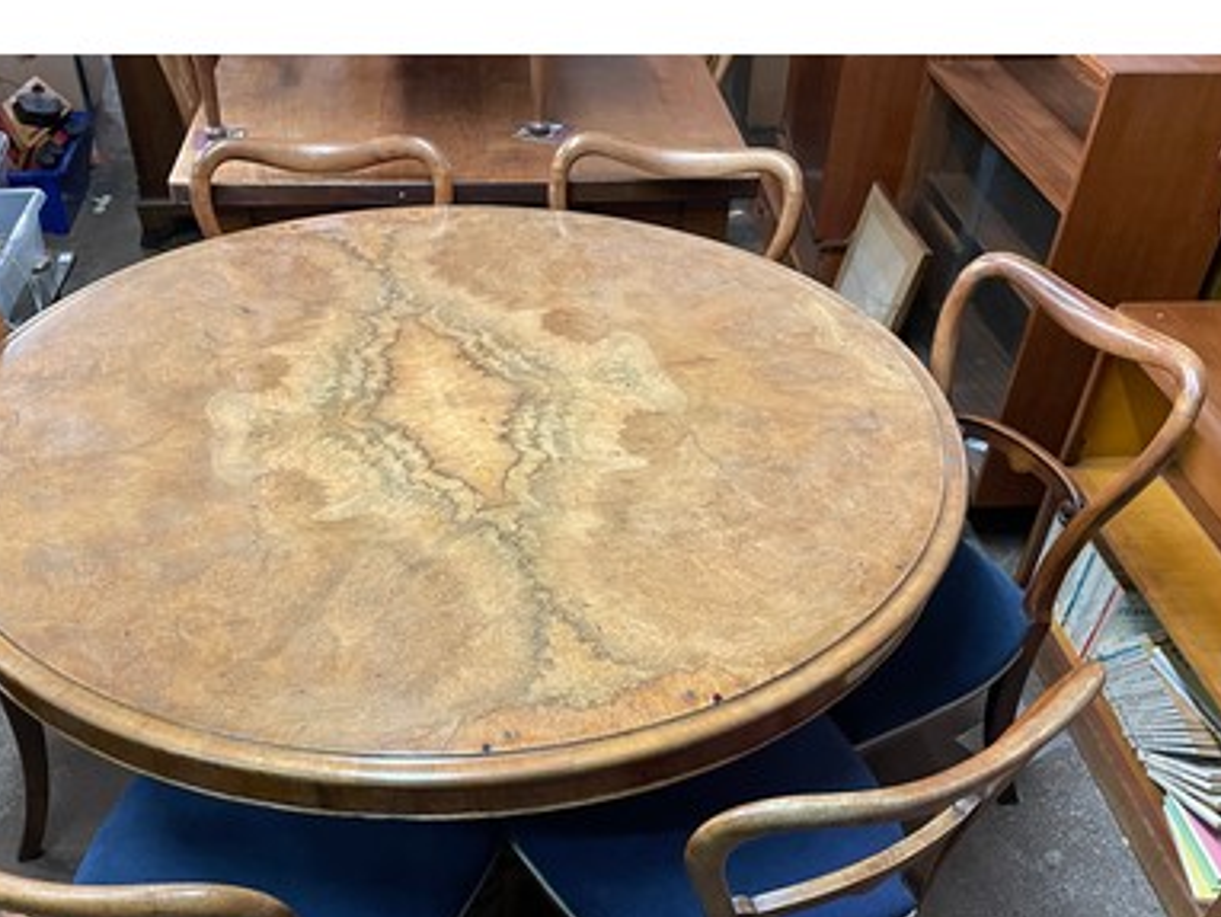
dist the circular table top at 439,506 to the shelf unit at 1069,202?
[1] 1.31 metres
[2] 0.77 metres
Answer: 1
